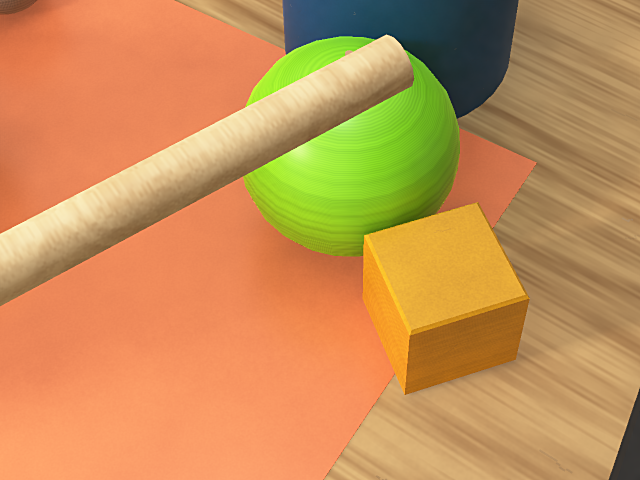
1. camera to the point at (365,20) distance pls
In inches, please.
The point at (365,20) lies at roughly 16.3 in from the camera.
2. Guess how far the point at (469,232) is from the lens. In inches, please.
The distance from the camera to the point at (469,232) is 15.0 in.
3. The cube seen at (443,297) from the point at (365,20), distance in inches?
The point at (365,20) lies at a distance from the cube seen at (443,297) of about 4.2 in.
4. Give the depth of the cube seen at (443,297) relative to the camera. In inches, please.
Measured from the camera, the cube seen at (443,297) is 14.5 in away.
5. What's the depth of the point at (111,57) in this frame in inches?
Judging by eye, the point at (111,57) is 19.0 in from the camera.
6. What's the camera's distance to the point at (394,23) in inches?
From the lens, the point at (394,23) is about 16.3 in away.
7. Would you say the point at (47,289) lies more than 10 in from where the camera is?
Yep.
